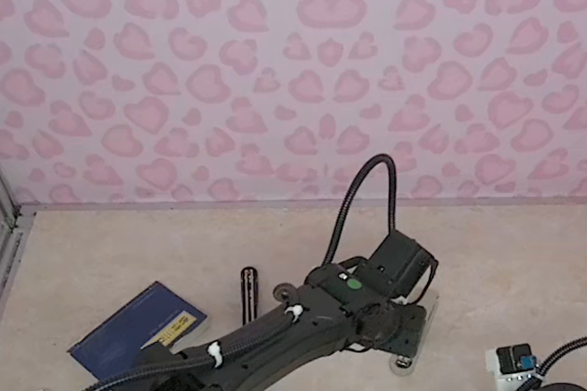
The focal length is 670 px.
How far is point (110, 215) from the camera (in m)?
1.22
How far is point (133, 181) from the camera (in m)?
1.22
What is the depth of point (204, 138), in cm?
114.9
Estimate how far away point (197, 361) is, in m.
0.56
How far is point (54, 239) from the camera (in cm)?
118.4
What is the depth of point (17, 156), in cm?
117.4
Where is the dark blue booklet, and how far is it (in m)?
(164, 317), 1.061 m
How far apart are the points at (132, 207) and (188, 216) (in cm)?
11.4
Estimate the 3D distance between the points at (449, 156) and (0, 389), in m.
0.83
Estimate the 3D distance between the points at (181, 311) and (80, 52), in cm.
42.7
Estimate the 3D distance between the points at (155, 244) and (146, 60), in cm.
31.9
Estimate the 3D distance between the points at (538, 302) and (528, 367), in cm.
38.5
